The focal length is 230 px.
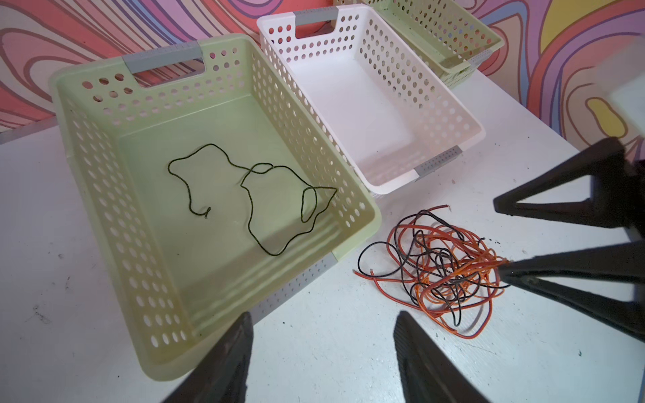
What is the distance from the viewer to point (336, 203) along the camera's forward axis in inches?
10.94

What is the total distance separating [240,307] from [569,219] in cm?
30.1

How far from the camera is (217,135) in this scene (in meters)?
0.318

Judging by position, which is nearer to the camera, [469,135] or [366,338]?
[366,338]

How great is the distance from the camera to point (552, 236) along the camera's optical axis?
35.6 centimetres

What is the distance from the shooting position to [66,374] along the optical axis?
0.636ft

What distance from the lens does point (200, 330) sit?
221 mm

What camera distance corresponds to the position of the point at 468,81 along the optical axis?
50.1 cm

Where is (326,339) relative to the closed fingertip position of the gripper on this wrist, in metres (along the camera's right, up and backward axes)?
(0.003, -0.091, -0.147)

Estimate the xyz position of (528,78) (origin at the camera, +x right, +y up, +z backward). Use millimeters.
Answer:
(472, 258, -521)

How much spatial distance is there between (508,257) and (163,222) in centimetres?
45.9

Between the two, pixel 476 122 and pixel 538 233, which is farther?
pixel 538 233

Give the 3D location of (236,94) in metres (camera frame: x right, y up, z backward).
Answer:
(-0.135, 0.148, -0.346)

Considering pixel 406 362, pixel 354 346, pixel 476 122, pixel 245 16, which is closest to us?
pixel 406 362

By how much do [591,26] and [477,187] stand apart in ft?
1.239

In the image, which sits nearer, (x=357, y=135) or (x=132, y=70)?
(x=132, y=70)

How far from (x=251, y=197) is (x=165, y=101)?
16.4cm

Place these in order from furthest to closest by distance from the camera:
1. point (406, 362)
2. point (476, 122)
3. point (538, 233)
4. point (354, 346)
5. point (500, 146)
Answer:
point (500, 146), point (538, 233), point (476, 122), point (354, 346), point (406, 362)

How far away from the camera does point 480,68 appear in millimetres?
580

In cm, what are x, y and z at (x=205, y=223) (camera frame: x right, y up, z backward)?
(-13.9, -2.8, -26.4)

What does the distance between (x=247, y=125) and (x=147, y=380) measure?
289 mm

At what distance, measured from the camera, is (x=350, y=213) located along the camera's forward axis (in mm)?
262

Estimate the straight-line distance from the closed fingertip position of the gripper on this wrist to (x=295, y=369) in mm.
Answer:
173

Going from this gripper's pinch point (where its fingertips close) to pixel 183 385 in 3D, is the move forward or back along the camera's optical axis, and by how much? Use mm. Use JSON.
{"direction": "back", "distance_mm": 34}

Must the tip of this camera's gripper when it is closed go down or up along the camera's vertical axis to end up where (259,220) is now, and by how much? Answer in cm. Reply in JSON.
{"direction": "up", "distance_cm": 2.5}

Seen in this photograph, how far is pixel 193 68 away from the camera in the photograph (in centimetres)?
30.1

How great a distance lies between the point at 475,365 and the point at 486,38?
536 millimetres
